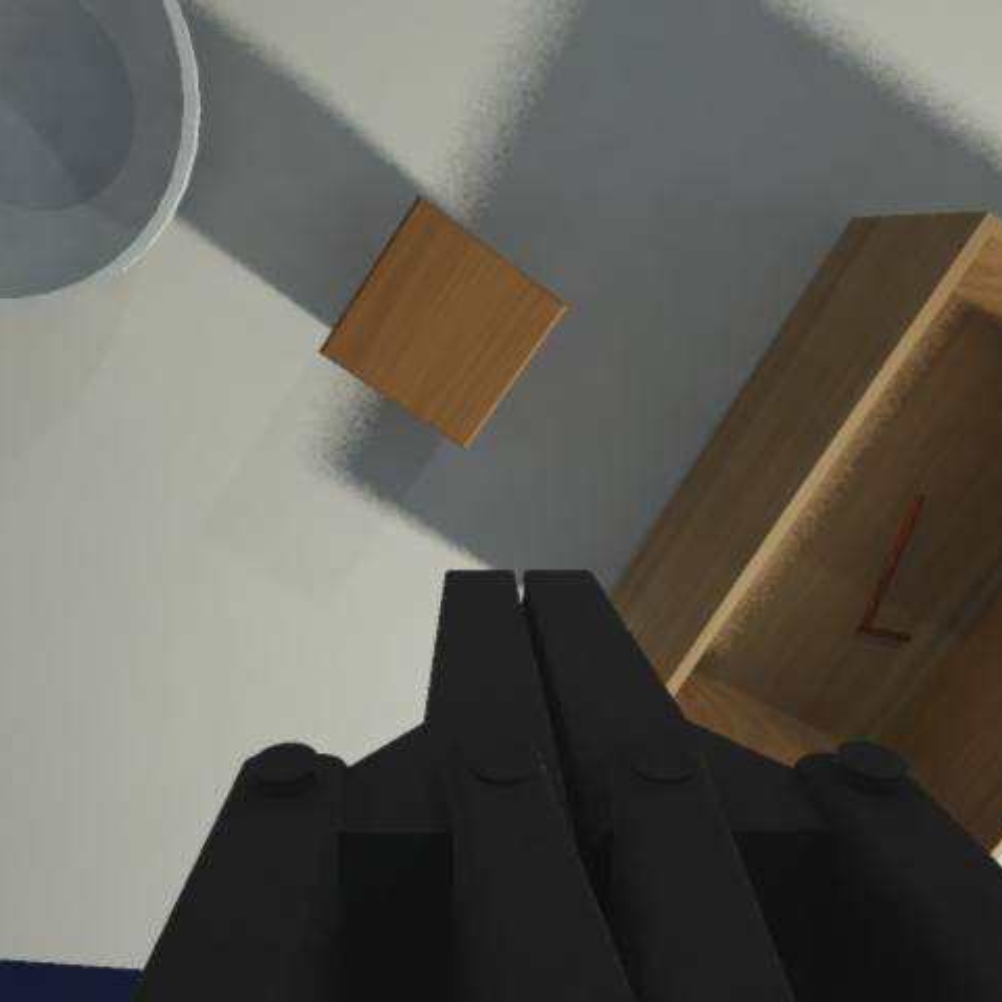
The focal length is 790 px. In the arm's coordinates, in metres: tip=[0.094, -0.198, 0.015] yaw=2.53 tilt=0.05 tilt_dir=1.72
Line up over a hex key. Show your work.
Hex key: pixel (888, 577)
Where the gripper would land: (463, 435)
Gap right in the picture ≈ 0.153 m
Gap up in the picture ≈ -0.060 m
Picture right, in the arm's axes = (cos(yaw), sin(yaw)) = (cos(2.53), sin(2.53)) = (-0.819, 0.574)
Picture up, in the arm's axes = (-sin(yaw), cos(yaw)) = (-0.574, -0.819)
Move = gap right * picture right + gap up * picture up = 0.153 * (-0.819, 0.574) + (-0.060) * (-0.574, -0.819) = (-0.091, 0.137) m
Target = tip + move = (0.094, -0.198) + (-0.091, 0.137) = (0.003, -0.061) m
Length of the move = sqrt((-0.091)^2 + 0.137^2) = 0.164 m
Lined up already (within 0.02 m)? 0.164 >= 0.02, so no
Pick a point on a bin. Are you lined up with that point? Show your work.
Bin: pixel (975, 550)
Where the gripper would land: (463, 435)
Gap right in the picture ≈ 0.185 m
Gap up in the picture ≈ -0.051 m
Picture right, in the arm's axes = (cos(yaw), sin(yaw)) = (cos(2.53), sin(2.53)) = (-0.819, 0.574)
Picture up, in the arm's axes = (-sin(yaw), cos(yaw)) = (-0.574, -0.819)
Move = gap right * picture right + gap up * picture up = 0.185 * (-0.819, 0.574) + (-0.051) * (-0.574, -0.819) = (-0.122, 0.148) m
Target = tip + move = (0.094, -0.198) + (-0.122, 0.148) = (-0.028, -0.050) m
Length of the move = sqrt((-0.122)^2 + 0.148^2) = 0.192 m
Lined up (within 0.02 m)? 0.192 >= 0.02, so no
